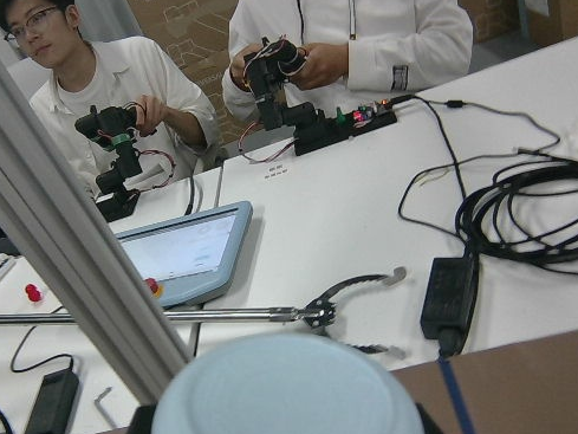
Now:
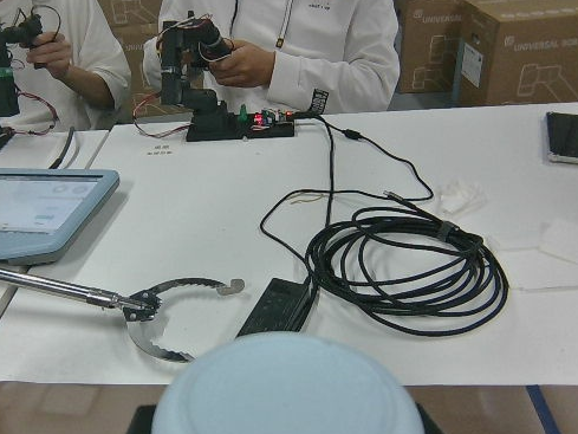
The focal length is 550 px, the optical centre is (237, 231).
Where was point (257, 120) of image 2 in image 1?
[356, 117]
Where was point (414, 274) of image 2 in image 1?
[571, 220]
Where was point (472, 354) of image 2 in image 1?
out of view
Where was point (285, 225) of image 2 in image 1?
[423, 207]
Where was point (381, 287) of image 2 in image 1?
[542, 240]
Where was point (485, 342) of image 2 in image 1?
out of view
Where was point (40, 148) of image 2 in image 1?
[168, 199]
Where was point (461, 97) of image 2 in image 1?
[533, 31]
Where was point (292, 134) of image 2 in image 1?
[395, 120]
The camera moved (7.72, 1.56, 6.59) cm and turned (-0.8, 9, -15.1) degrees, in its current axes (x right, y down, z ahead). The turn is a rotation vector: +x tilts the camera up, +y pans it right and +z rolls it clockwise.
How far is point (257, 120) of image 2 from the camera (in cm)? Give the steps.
In image 1: (356, 117)
Lens distortion: small
Without the rotation = (356, 117) rotated by (0.8, -9, 15.1) degrees = (295, 135)
Disparity in x = 295 - 257 = 38 px
Pixels from centre = 295 - 237 = 58 px
Depth = (focal length * move right - pixels from centre * move ahead) / disparity = (550 * 7.72 - 58 * 6.59) / 38 = (4246 - 382.22) / 38 = 3863.78 / 38 = 101.7 cm
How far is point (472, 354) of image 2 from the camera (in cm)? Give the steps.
In image 1: out of view, so can't triangulate
Depth: about 55.9 cm
